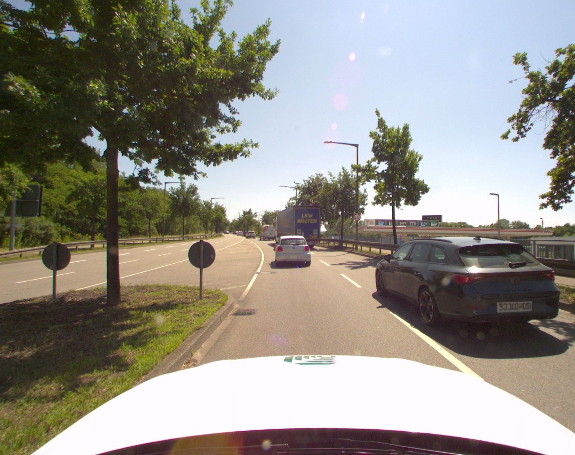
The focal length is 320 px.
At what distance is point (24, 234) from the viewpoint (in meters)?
29.1

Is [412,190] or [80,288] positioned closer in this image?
[80,288]

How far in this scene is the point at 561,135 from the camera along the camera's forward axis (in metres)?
6.20

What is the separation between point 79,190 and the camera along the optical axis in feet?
99.8

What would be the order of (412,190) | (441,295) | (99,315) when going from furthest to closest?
(412,190) → (99,315) → (441,295)

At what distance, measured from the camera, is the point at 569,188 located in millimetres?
7485

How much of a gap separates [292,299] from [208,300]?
1927 mm

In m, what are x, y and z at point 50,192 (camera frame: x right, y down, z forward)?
(-25.92, -3.73, 36.97)

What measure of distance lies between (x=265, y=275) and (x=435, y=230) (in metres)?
43.5

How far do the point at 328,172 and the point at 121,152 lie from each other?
26.5 metres

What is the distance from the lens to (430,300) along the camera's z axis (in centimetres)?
501

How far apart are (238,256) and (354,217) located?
979 cm

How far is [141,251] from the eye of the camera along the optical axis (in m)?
29.4

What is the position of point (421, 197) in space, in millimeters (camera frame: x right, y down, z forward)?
(8066, -1739, 18699)

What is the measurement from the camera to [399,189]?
672 inches

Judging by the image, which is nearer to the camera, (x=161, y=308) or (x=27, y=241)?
(x=161, y=308)

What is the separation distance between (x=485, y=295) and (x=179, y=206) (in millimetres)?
51707

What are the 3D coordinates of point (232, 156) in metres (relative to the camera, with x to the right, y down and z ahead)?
(-1.36, -1.75, 8.16)

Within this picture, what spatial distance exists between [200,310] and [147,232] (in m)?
55.0

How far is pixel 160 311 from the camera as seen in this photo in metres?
6.11

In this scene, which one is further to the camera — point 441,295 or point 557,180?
point 557,180

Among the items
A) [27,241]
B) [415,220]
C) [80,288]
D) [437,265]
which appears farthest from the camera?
[415,220]

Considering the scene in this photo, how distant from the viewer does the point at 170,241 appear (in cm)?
4773
